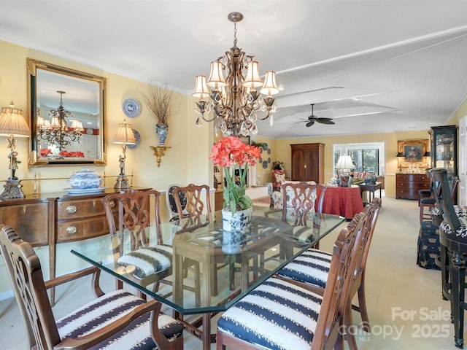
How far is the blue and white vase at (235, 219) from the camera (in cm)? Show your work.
Edge pixels: (221, 219), (251, 219)
Physical span ≈ 22.8 cm
Span in the image = 251 - 221 = 30 px
Focal length ≈ 250 px
Depth = focal length × physical span / span in the image = 250 × 22.8 / 30 = 190.0 cm
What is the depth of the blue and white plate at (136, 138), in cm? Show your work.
Edge pixels: (136, 130), (130, 149)
Physical span ≈ 26.5 cm
Span in the image = √((136 - 130)² + (149 - 130)²) = 20 px
Depth = focal length × physical span / span in the image = 250 × 26.5 / 20 = 331.2 cm
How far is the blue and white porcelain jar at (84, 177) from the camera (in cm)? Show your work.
Edge pixels: (68, 181), (101, 180)
Physical span ≈ 32.9 cm
Span in the image = √((101 - 68)² + (181 - 180)²) = 33 px
Depth = focal length × physical span / span in the image = 250 × 32.9 / 33 = 249.2 cm
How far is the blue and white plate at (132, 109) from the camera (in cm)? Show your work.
Edge pixels: (131, 98), (131, 118)
Physical span ≈ 26.5 cm
Span in the image = 118 - 98 = 20 px
Depth = focal length × physical span / span in the image = 250 × 26.5 / 20 = 331.2 cm
